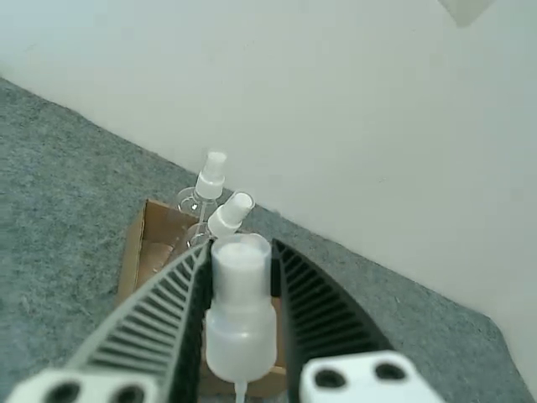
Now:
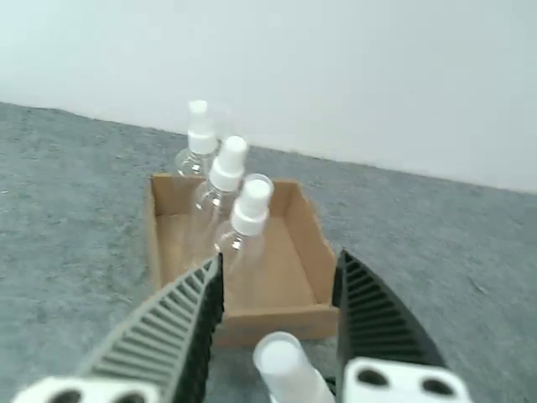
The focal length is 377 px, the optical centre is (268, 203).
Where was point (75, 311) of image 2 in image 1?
[34, 312]
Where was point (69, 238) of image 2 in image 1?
[48, 236]
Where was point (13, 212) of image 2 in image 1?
[1, 196]
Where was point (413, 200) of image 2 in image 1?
[372, 288]
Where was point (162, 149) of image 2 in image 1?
[158, 175]
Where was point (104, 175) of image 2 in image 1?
[97, 185]
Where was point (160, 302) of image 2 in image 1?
on the gripper
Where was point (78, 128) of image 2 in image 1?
[85, 133]
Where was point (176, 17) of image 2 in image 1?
[211, 67]
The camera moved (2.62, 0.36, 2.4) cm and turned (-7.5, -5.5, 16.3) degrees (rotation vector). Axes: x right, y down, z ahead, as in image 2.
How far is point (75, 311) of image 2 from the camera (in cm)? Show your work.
Match in image 1: (34, 312)
Lens distortion: small
Corrected for the turn = (34, 312) rotated by (7.5, 5.5, -16.3) degrees = (118, 308)
Disparity in x = 118 - 75 = 43 px
Pixels from centre = 118 - 268 = -150 px
Depth = (focal length · move right - pixels from centre · move ahead) / disparity = (377 · 2.62 - (-150) · 2.4) / 43 = (987.74 - (-360)) / 43 = 1347.74 / 43 = 31.3 cm
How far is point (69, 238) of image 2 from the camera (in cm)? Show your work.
Match in image 1: (48, 236)
Lens distortion: small
Corrected for the turn = (48, 236) rotated by (7.5, 5.5, -16.3) degrees = (106, 239)
Disparity in x = 106 - 69 = 37 px
Pixels from centre = 106 - 268 = -162 px
Depth = (focal length · move right - pixels from centre · move ahead) / disparity = (377 · 2.62 - (-162) · 2.4) / 37 = (987.74 - (-388.8)) / 37 = 1376.54 / 37 = 37.2 cm
